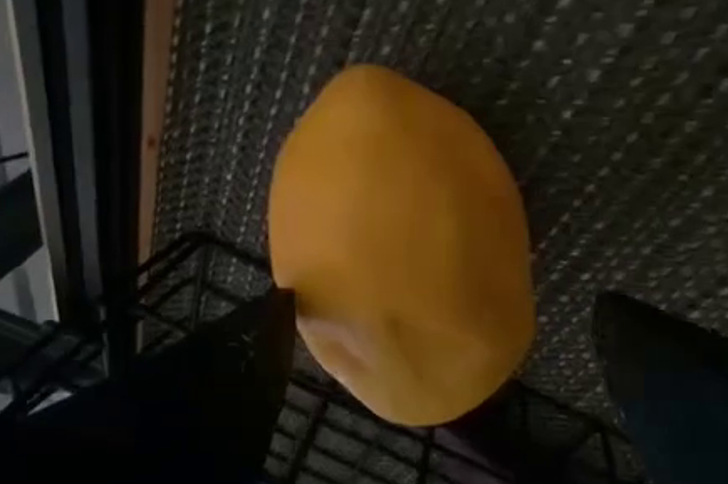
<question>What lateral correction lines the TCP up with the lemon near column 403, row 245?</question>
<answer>1.1 cm to the left</answer>
